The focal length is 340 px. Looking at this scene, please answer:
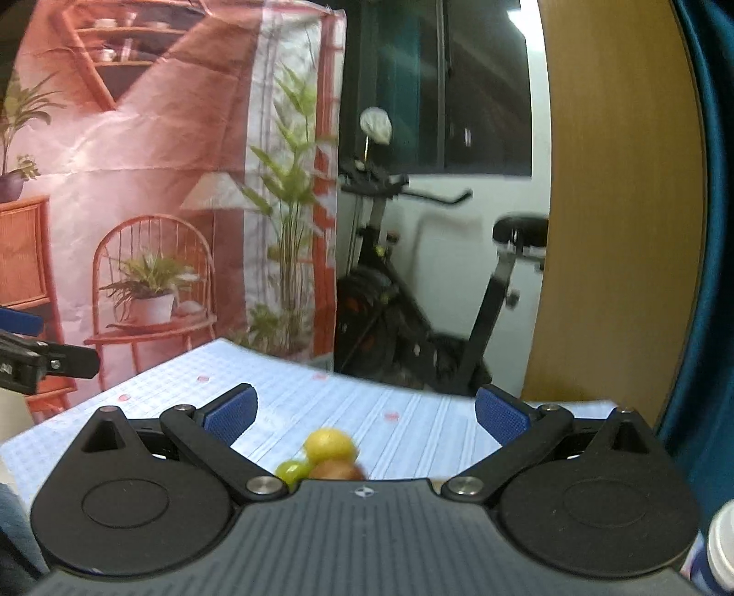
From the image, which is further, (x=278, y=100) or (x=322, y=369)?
(x=322, y=369)

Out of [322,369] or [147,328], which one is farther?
[322,369]

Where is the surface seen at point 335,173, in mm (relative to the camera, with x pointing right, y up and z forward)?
(-111, 497, 1245)

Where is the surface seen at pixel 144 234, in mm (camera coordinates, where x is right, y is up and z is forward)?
(-639, 202, 836)

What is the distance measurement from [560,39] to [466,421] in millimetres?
736

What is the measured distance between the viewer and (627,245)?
17.84 inches

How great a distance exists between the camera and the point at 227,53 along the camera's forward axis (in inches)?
32.89

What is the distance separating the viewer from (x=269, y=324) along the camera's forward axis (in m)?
1.20

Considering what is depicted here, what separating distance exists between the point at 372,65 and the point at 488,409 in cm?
214.1

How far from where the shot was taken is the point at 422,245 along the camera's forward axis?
1.50 metres

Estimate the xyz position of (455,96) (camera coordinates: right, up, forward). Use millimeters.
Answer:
(426, 976, 1366)

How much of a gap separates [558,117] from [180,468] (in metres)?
0.70

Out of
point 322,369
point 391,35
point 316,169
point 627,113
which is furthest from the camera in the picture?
point 391,35

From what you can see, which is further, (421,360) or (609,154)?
(421,360)

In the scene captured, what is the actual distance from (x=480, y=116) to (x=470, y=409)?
1.30m

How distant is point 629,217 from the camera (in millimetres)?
441

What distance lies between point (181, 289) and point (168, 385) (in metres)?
0.51

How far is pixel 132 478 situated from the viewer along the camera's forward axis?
0.05m

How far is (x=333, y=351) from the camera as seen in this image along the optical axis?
1.43 metres

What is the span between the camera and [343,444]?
366 millimetres

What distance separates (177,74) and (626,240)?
1211 mm

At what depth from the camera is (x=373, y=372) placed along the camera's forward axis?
4.668 feet

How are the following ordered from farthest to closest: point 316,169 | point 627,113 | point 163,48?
point 316,169 > point 163,48 > point 627,113
